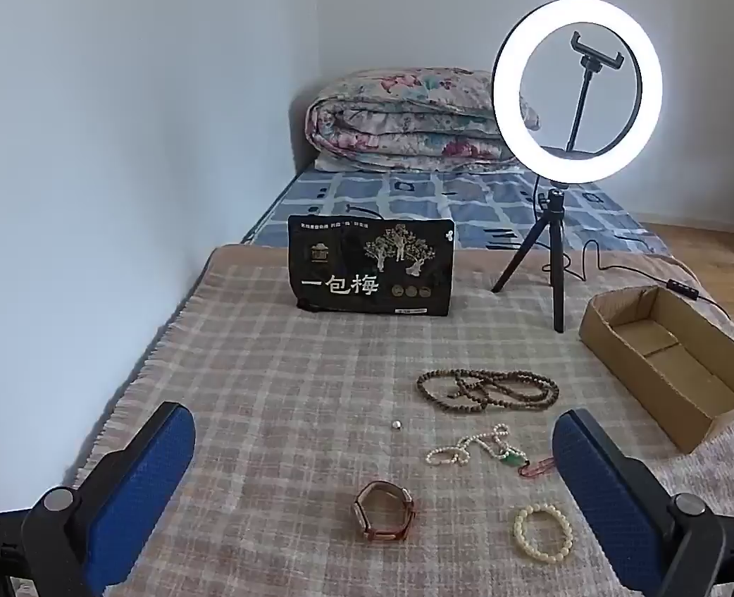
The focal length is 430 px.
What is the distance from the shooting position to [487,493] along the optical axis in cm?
38.0

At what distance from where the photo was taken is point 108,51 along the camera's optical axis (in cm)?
40.8

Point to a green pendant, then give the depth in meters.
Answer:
[511,459], 0.411 meters

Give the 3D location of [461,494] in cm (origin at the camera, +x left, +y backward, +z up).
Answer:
(-9.1, -38.2, -18.9)

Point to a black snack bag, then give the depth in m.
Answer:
[372, 268], 0.618 m

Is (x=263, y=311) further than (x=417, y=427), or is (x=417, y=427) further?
(x=263, y=311)

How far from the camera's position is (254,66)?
91.4 cm

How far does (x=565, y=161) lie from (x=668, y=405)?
0.339 meters

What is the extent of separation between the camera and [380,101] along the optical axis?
3.996 feet

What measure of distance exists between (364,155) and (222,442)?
1.080 meters

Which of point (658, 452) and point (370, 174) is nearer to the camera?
point (658, 452)

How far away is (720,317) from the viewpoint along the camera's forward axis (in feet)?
1.926

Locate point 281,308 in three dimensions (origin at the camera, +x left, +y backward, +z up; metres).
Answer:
(0.131, -0.658, -0.015)

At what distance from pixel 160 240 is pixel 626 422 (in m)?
0.683

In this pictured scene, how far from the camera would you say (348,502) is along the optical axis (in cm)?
38.0

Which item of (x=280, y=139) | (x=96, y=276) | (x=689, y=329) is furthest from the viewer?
(x=280, y=139)

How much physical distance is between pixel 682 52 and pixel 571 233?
144.0 cm

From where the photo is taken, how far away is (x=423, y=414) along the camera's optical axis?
47.3 cm

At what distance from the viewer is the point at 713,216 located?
1746 mm
